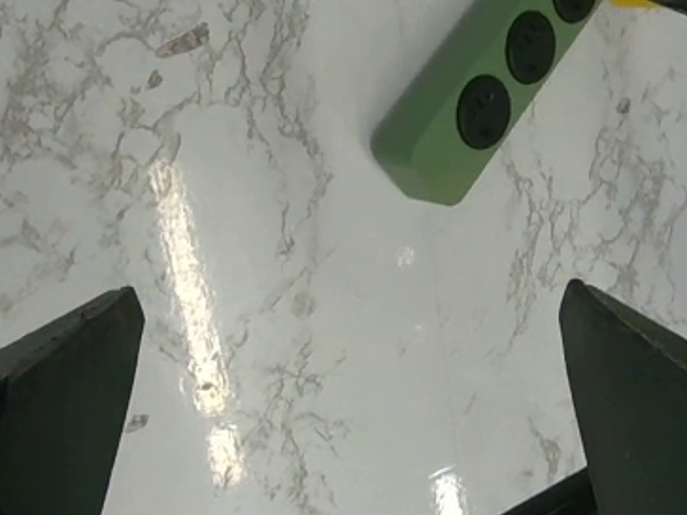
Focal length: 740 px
The point at (x=450, y=136) is more remote from the camera than the point at (x=50, y=72) by 7 cm.
The point at (x=204, y=166) appears at a camera distance of 33 cm.
The estimated depth of the point at (x=370, y=19) from the camera is 36 cm.
A string stretched from the point at (x=204, y=166) to the point at (x=370, y=19) would measure 11 cm.
The distance from the camera to the point at (x=142, y=457) comes out to 34 cm.
